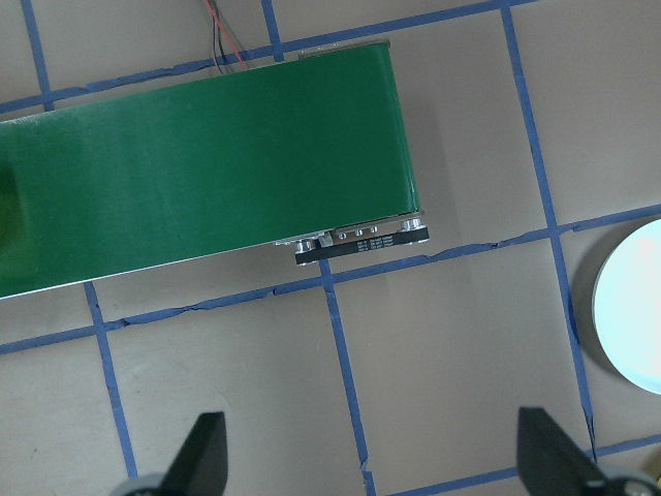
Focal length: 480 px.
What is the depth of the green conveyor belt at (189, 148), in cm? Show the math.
Actual size ≈ 14.8 cm
Edges: (176, 86), (211, 253)
Size in pixels = √((211 − 176)² + (253 − 86)²) = 171 px
Depth = focal length × actual size ÷ size in pixels = 480 × 14.8 ÷ 171 = 41.5 cm
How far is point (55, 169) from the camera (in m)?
0.41
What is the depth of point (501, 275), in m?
0.50
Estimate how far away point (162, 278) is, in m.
0.49
